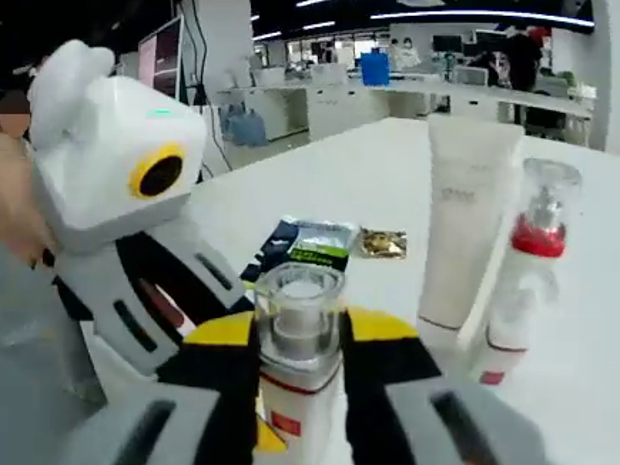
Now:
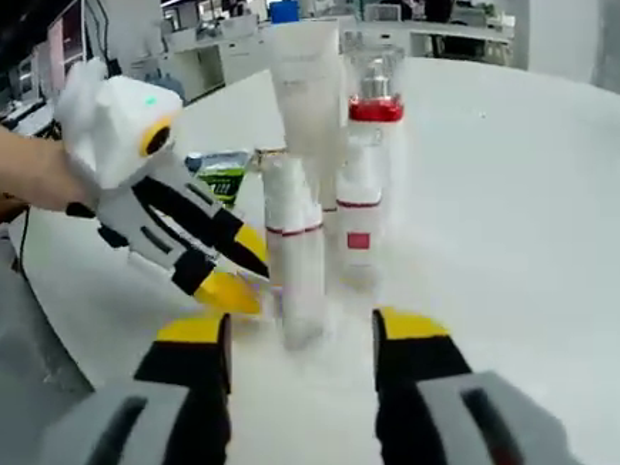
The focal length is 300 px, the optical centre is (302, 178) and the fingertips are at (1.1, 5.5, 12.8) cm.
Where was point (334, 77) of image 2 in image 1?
[505, 196]
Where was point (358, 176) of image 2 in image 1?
[514, 318]
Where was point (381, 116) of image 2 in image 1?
[547, 251]
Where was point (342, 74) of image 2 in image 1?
[515, 194]
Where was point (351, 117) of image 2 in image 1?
[515, 246]
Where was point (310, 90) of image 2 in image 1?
[476, 205]
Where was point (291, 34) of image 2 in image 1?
[461, 137]
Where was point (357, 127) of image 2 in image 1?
[519, 259]
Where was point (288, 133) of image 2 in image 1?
[437, 247]
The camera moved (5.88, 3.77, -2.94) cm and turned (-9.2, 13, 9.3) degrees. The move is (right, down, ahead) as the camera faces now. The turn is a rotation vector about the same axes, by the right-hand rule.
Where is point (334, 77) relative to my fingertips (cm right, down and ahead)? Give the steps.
In image 1: (505, 196)
Lens distortion: too large to triangulate
Estimated depth ≈ 19.6 cm
Right of the camera ≈ 2.2 cm
Down from the camera ≈ -6.9 cm
Offset = (right, down, depth) - fingertips = (2.2, -6.9, 19.6) - (1.1, 5.5, 12.8) = (1.1, -12.4, 6.8) cm
Is that point where the fingertips would close? no
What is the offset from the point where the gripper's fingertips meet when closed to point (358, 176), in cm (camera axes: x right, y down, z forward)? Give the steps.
In image 1: (514, 318)
Lens distortion: too large to triangulate
Estimated depth ≈ 17.1 cm
Right of the camera = (x - centre x) × depth / focal length = (358 - 302) × 17.1 / 300 = 3.2 cm
Down from the camera = (y - centre y) × depth / focal length = (176 - 178) × 17.1 / 300 = -0.1 cm
Offset = (right, down, depth) - fingertips = (3.2, -0.1, 17.1) - (1.1, 5.5, 12.8) = (2.1, -5.6, 4.3) cm
Is that point where the fingertips would close? no
